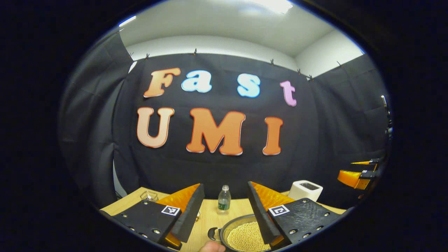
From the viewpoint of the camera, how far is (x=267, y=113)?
2.294 ft

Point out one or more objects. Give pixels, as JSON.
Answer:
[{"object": "wooden counter", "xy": [206, 217]}, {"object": "small plastic bottle", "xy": [224, 199]}, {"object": "clear glass", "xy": [149, 195]}, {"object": "white box-shaped container", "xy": [305, 190]}]

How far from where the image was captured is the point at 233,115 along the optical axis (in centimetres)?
66.7

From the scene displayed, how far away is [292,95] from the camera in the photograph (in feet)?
2.444
